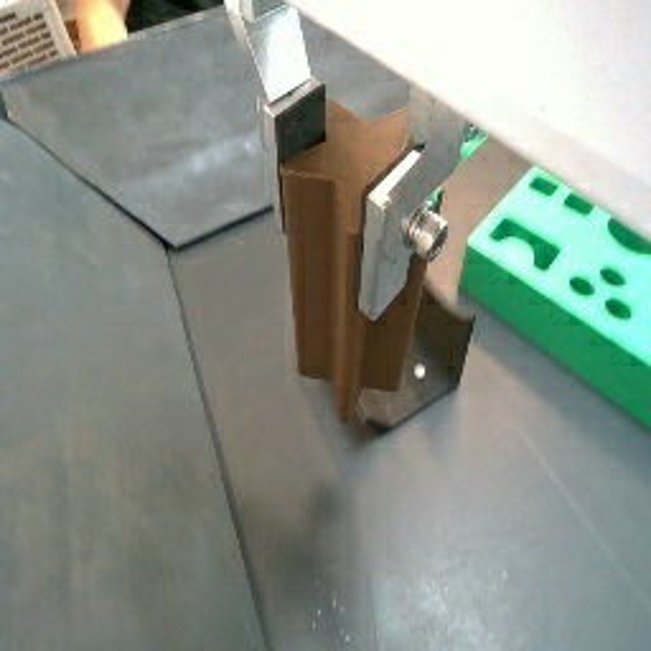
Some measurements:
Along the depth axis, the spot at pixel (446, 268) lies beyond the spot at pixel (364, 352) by 11.4 inches.
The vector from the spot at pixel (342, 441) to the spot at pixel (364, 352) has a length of 7.9 inches.
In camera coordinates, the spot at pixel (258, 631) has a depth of 10.7 inches.
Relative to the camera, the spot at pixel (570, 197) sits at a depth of 17.2 inches.
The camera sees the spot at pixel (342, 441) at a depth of 14.1 inches.
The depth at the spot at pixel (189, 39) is 20.3 inches.
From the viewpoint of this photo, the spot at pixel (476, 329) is 16.2 inches away.
